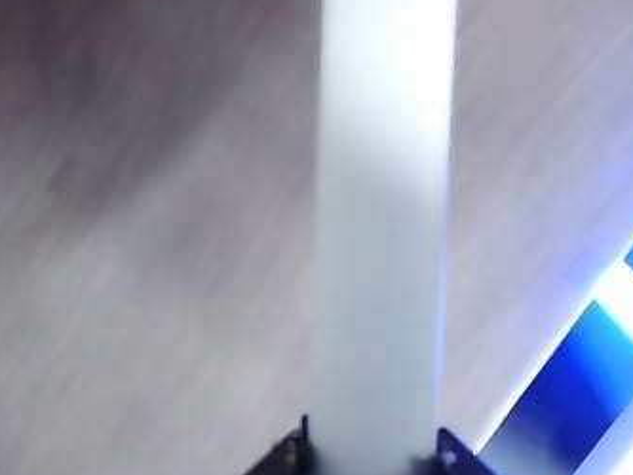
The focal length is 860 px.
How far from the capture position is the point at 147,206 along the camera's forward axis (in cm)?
25.7

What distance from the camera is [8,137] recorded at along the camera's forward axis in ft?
0.846

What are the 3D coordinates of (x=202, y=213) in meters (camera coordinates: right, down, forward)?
(-0.033, -0.007, 0.256)

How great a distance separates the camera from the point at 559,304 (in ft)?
0.834

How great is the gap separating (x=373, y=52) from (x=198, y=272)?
0.520 feet

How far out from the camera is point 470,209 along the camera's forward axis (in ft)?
0.826

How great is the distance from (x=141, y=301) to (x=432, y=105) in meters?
0.170

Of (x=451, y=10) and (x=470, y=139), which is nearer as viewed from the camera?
(x=451, y=10)

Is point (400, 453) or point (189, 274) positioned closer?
point (400, 453)

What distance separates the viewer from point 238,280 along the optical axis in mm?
258

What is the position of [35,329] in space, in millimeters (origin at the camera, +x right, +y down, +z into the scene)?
(-84, 28, 264)

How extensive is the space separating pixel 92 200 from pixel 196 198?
0.031 metres

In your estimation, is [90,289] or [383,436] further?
[90,289]

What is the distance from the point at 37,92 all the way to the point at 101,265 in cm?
5.2

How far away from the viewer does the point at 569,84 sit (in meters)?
0.245

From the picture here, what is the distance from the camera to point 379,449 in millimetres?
109

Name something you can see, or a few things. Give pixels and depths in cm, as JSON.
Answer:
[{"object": "handle", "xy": [384, 208], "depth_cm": 10.9}]

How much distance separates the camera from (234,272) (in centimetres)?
25.8
